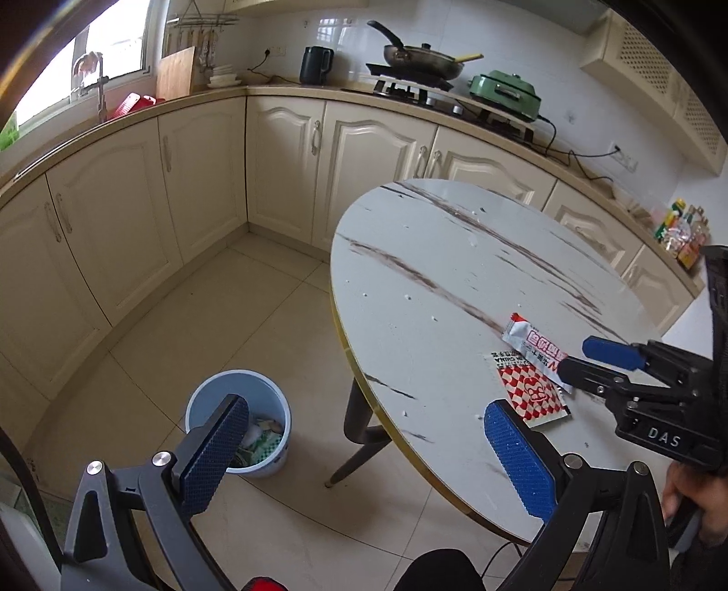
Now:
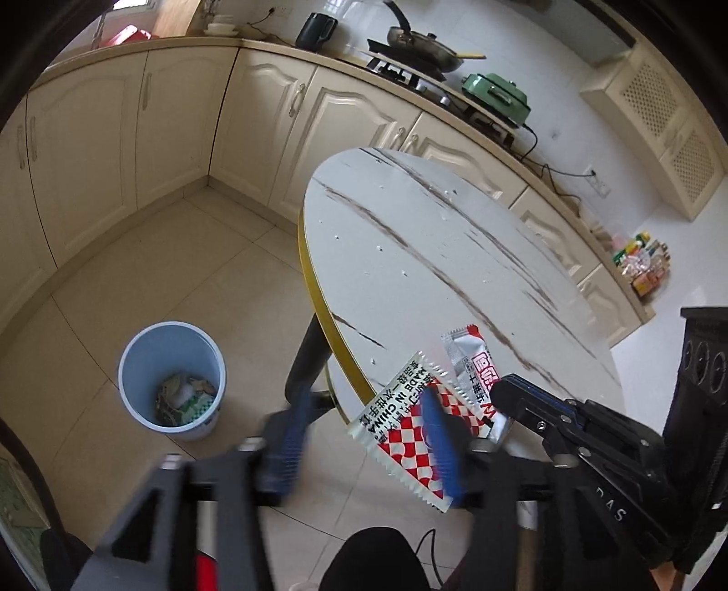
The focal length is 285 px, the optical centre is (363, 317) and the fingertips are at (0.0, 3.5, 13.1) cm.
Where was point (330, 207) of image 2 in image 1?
[356, 263]
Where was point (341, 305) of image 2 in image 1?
[373, 365]
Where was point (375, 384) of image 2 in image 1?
[407, 435]
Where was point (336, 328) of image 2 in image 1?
[369, 387]
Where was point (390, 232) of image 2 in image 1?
[417, 276]
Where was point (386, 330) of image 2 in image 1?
[417, 382]
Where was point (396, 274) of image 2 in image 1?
[426, 321]
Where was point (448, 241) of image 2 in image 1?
[479, 269]
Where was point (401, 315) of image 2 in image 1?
[432, 361]
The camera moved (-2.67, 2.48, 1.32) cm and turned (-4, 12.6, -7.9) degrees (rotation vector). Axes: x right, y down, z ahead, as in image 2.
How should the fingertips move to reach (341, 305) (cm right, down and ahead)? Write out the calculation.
Match in image 1: (373, 365)
Lens distortion: small
With the camera's turn undone = (373, 365) rotated by (4, -12.6, 7.9) degrees = (305, 342)
Parallax in y = 342 − 305 = 37 px
Pixels from centre = 342 − 317 = 25 px
Depth = (focal length × move down − pixels from centre × move ahead) ÷ parallax = (285 × 2.48 − 25 × 1.32) ÷ 37 = (706.8 − 33) ÷ 37 = 673.8 ÷ 37 = 18.2 cm
Right of the camera = (x − centre x) × depth ÷ focal length = (341 − 363) × 18.2 ÷ 285 = -1.4 cm
Down from the camera = (y − centre y) × depth ÷ focal length = (305 − 317) × 18.2 ÷ 285 = -0.8 cm
Offset = (right, down, depth) − fingertips = (-1.4, -0.8, 18.2) − (0.0, 3.5, 13.1) = (-1.4, -4.3, 5.1) cm
Between the fingers? no
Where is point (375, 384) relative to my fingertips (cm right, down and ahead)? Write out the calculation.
Match in image 1: (407, 435)
Lens distortion: small
With the camera's turn undone = (407, 435) rotated by (4, -12.6, 7.9) degrees = (329, 412)
Parallax in x = 329 − 375 = -46 px
Pixels from centre = 329 − 363 = -34 px
Depth = (focal length × move right − pixels from centre × move ahead) ÷ parallax = (285 × (-2.67) − (-34) × 1.32) ÷ (-46) = (-760.95 − (-44.88)) ÷ (-46) = -716.07 ÷ (-46) = 15.6 cm
Right of the camera = (x − centre x) × depth ÷ focal length = (375 − 363) × 15.6 ÷ 285 = 0.7 cm
Down from the camera = (y − centre y) × depth ÷ focal length = (384 − 317) × 15.6 ÷ 285 = 3.7 cm
Offset = (right, down, depth) − fingertips = (0.7, 3.7, 15.6) − (0.0, 3.5, 13.1) = (0.7, 0.2, 2.5) cm
Between the fingers? no
